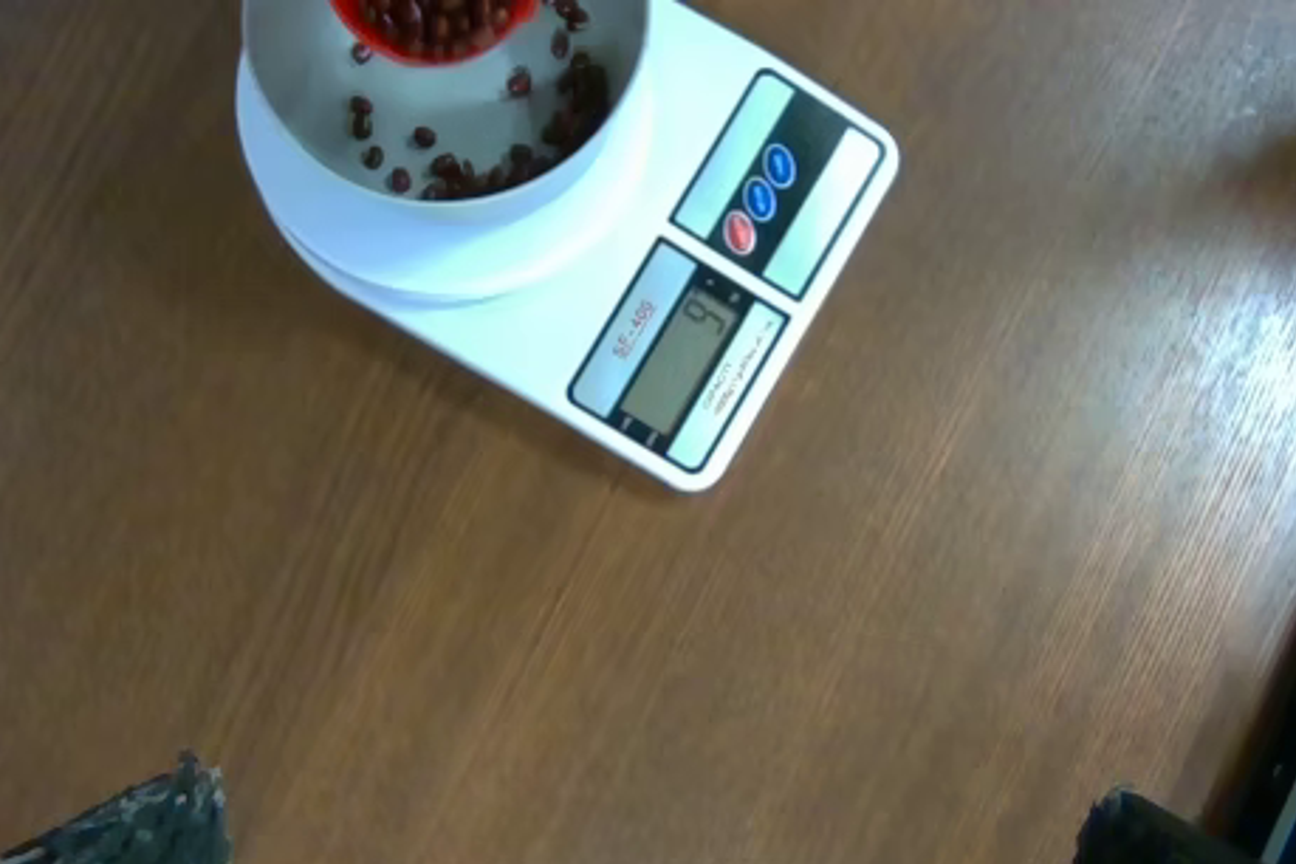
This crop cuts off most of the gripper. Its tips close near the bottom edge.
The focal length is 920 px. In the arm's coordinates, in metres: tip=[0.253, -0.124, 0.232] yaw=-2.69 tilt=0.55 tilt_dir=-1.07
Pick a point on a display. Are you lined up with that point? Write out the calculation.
Display: pixel (693, 340)
Spot straight below the gripper: (681, 660)
Offset right in the image: about 0.004 m
Offset up in the image: about 0.115 m
Image right, in the arm's axes = (cos(yaw), sin(yaw)) = (cos(-2.69), sin(-2.69)) = (-0.900, -0.436)
Image up, in the arm's axes = (-sin(yaw), cos(yaw)) = (0.436, -0.900)
Move = offset right * image right + offset up * image up = 0.004 * (-0.900, -0.436) + 0.115 * (0.436, -0.900) = (0.047, -0.105) m
Target = tip + move = (0.253, -0.124) + (0.047, -0.105) = (0.300, -0.229) m
Distance to move = sqrt(0.047^2 + (-0.105)^2) = 0.115 m
Lined up (within 0.02 m)? 0.115 >= 0.02, so no
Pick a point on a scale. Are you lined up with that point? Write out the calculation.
Scale: pixel (628, 300)
Spot straight below the gripper: (681, 660)
Offset right in the image: about -0.019 m
Offset up in the image: about 0.127 m
Image right, in the arm's axes = (cos(yaw), sin(yaw)) = (cos(-2.69), sin(-2.69)) = (-0.900, -0.436)
Image up, in the arm's axes = (-sin(yaw), cos(yaw)) = (0.436, -0.900)
Move = offset right * image right + offset up * image up = -0.019 * (-0.900, -0.436) + 0.127 * (0.436, -0.900) = (0.072, -0.106) m
Target = tip + move = (0.253, -0.124) + (0.072, -0.106) = (0.325, -0.230) m
Distance to move = sqrt(0.072^2 + (-0.106)^2) = 0.128 m
Lined up (within 0.02 m)? 0.128 >= 0.02, so no
